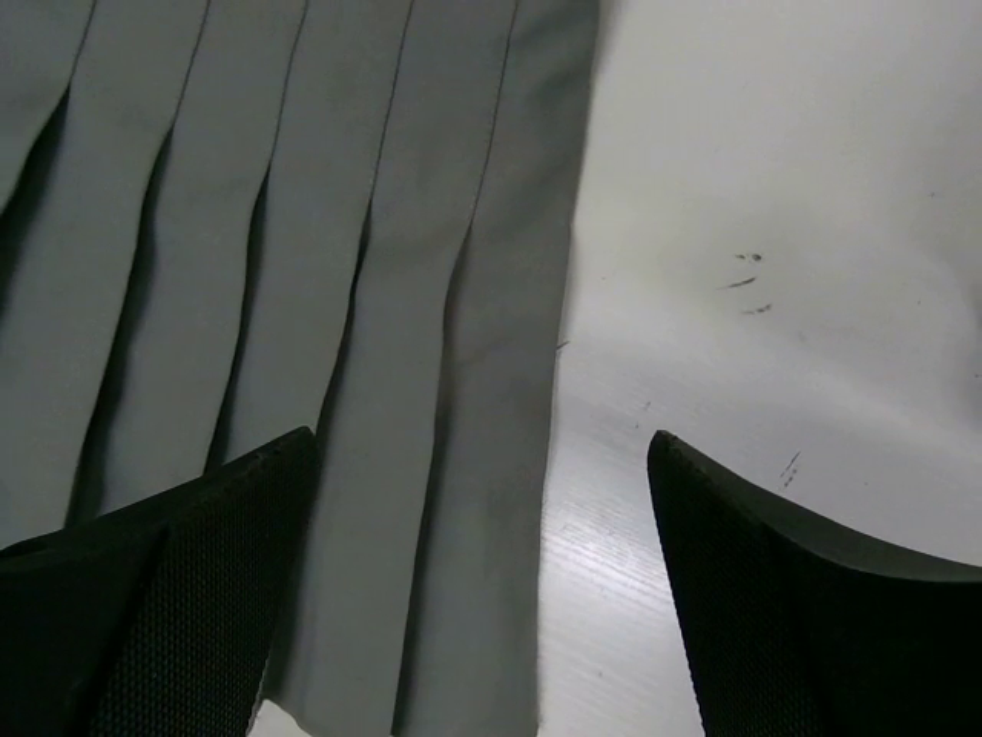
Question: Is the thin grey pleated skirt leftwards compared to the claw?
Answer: Yes.

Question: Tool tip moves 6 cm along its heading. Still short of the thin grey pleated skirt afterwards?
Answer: Yes.

